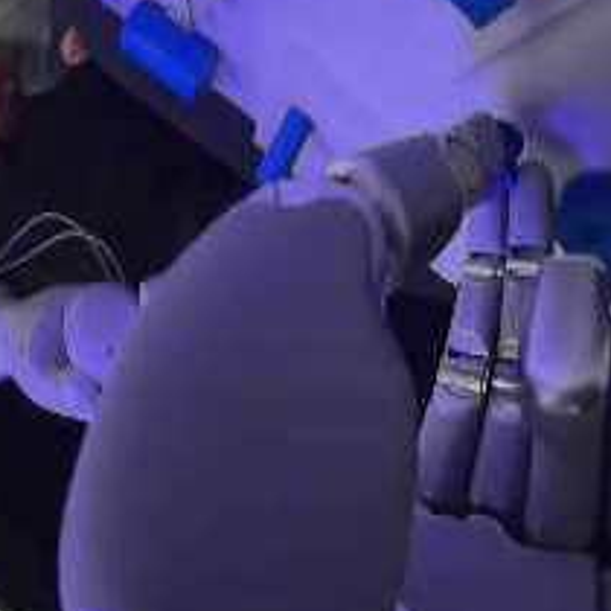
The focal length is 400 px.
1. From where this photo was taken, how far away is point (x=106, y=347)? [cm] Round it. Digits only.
34
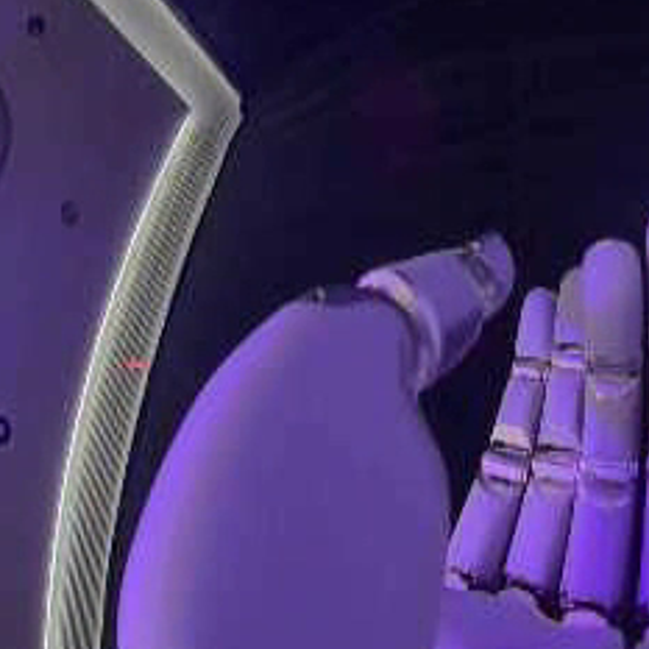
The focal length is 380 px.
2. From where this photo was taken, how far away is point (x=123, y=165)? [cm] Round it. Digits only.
177
